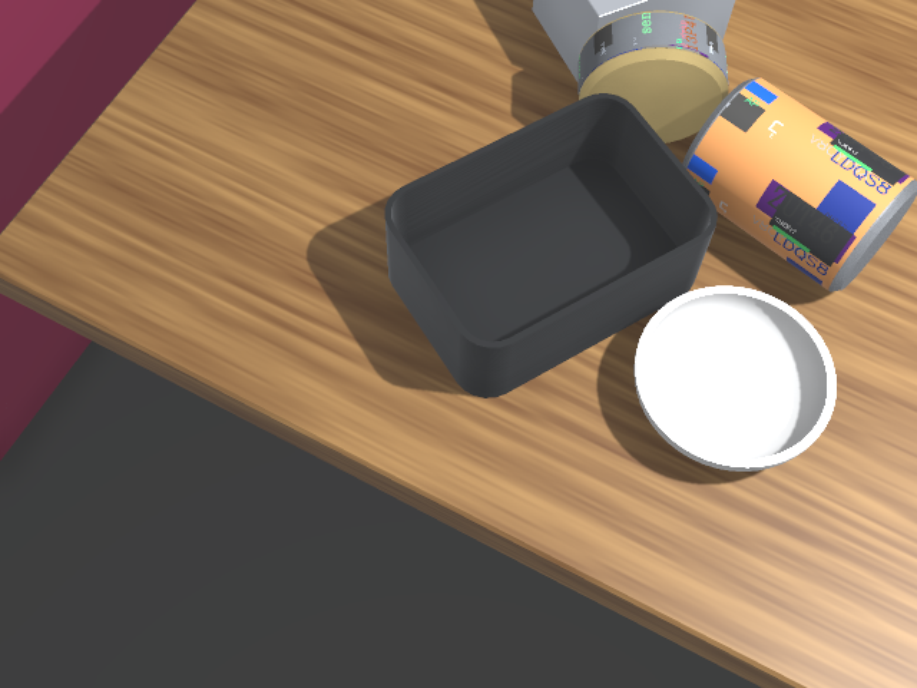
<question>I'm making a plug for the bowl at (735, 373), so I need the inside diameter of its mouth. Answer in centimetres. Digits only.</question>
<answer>9.6</answer>
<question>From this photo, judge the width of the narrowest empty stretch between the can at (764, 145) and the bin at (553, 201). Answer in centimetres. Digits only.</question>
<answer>1.0</answer>
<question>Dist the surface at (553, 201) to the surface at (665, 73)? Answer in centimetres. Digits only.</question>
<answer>9.7</answer>
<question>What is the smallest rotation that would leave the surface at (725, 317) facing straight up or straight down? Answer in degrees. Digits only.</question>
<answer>44</answer>
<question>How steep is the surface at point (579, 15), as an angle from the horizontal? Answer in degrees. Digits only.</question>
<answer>90</answer>
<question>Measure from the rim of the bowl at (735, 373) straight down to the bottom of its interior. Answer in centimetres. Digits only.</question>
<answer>2.0</answer>
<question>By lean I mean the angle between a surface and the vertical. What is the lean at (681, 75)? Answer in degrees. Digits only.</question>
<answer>0</answer>
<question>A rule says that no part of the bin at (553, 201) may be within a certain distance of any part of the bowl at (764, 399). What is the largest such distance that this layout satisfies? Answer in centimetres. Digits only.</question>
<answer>0.9</answer>
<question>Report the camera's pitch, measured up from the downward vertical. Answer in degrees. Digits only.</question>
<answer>27</answer>
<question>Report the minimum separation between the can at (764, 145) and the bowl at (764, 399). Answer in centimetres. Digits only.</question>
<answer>2.4</answer>
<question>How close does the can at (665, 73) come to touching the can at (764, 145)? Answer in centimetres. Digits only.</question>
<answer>0.6</answer>
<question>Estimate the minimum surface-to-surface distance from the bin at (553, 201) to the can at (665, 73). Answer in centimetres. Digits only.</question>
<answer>0.8</answer>
